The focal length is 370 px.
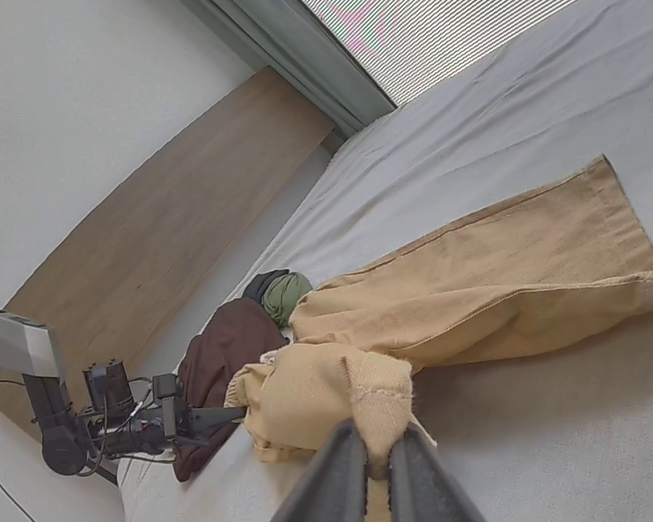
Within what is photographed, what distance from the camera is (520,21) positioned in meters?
0.92

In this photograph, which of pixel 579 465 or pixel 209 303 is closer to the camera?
pixel 579 465

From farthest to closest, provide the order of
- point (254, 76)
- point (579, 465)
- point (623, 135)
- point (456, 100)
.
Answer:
1. point (254, 76)
2. point (456, 100)
3. point (623, 135)
4. point (579, 465)

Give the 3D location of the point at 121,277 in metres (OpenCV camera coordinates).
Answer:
(-0.598, 0.054, 1.016)

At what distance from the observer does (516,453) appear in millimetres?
203

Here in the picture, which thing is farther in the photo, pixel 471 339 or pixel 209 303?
pixel 209 303

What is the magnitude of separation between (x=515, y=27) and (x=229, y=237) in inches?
46.10

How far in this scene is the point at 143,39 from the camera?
47.93 inches

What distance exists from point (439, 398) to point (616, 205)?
224 millimetres

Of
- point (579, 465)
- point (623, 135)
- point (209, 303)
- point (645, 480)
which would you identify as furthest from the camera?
point (209, 303)

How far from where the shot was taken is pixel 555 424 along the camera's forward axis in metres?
0.20

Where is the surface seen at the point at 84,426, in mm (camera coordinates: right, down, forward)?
(-319, 218, 420)

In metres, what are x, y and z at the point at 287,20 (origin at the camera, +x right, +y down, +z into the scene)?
(-0.164, -0.881, 1.197)

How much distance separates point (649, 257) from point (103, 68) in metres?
1.55

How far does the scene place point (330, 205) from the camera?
3.206 ft

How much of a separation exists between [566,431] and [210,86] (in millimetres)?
1531

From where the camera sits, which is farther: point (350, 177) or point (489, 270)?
point (350, 177)

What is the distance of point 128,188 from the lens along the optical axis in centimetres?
107.3

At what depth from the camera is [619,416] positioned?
0.534ft

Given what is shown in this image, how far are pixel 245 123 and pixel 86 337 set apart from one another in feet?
2.92

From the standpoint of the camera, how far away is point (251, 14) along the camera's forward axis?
121.3cm

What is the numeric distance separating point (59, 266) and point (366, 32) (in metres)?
1.30

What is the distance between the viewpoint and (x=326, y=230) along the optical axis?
0.82m
